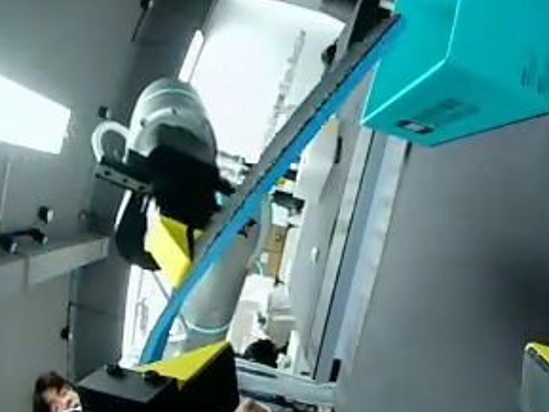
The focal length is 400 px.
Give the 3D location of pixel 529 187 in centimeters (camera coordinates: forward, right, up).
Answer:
(36.4, 26.9, 2.1)

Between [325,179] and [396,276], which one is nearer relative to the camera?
[396,276]

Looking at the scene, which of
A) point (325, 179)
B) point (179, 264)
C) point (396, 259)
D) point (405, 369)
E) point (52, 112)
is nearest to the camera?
point (179, 264)

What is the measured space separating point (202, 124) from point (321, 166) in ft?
5.448

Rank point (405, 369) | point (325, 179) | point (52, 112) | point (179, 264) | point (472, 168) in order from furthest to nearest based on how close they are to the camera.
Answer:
1. point (52, 112)
2. point (325, 179)
3. point (405, 369)
4. point (472, 168)
5. point (179, 264)

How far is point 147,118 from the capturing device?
14.96 inches

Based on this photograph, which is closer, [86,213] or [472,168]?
[472,168]

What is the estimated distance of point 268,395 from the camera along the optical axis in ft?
7.052

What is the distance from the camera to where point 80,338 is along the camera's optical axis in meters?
4.911

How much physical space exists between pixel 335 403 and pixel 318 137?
4.828 feet

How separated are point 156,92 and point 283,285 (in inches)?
165.72

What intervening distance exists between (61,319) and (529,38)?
5.597m

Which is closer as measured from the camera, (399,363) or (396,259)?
(399,363)

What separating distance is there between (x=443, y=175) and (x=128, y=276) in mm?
4897

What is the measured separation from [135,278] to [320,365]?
13.530ft

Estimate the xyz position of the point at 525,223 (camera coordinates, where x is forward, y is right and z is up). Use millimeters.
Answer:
(359, 260, -19)

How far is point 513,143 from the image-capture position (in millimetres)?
412

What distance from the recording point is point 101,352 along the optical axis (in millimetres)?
4902

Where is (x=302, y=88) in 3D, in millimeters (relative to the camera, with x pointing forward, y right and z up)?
(4612, 300, 1394)

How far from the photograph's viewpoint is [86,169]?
15.034ft

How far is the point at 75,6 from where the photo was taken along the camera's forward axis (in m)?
3.159

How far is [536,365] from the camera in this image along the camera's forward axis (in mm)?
86

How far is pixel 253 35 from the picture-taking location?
4.721 m
